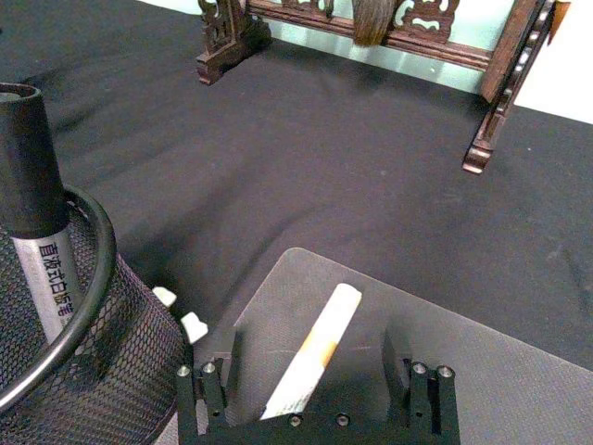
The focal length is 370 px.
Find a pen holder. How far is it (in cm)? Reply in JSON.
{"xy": [92, 279], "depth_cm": 10.6}
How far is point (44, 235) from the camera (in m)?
0.119
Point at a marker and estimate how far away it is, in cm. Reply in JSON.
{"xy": [326, 332], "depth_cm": 18.4}
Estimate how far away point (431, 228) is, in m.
0.229
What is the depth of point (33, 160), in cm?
10.6
